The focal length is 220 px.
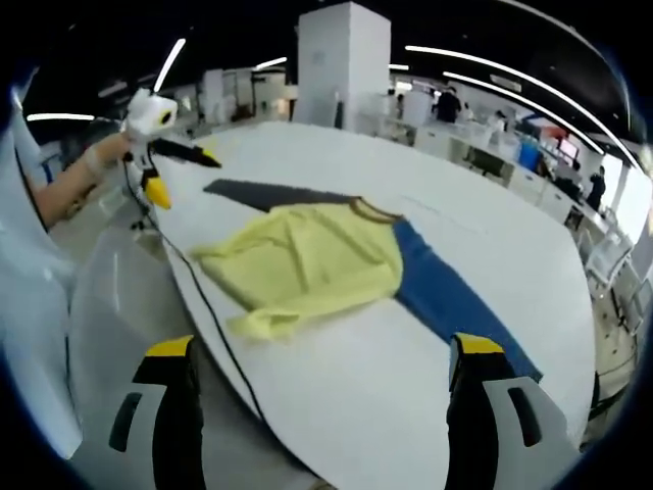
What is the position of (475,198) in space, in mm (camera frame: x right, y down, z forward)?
(531, -161, 606)

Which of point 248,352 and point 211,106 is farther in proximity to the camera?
point 211,106

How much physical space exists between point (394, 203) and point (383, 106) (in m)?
2.403

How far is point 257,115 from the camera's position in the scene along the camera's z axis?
535.0cm

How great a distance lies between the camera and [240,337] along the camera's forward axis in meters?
0.256

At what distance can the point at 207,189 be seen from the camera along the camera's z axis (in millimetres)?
597

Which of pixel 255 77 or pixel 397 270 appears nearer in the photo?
pixel 397 270

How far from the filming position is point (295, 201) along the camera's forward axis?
527mm

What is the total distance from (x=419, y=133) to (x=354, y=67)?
4.197 ft

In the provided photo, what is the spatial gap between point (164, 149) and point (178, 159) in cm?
3.7

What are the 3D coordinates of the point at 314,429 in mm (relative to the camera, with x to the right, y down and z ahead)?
(-9, 200, 171)

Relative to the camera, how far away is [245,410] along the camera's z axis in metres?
0.181

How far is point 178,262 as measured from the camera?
1.164 ft

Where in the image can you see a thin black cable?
[209, 307]

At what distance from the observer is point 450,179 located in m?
0.718

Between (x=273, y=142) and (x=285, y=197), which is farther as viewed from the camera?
(x=273, y=142)

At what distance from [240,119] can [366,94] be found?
13.885 feet

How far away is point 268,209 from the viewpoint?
499 mm
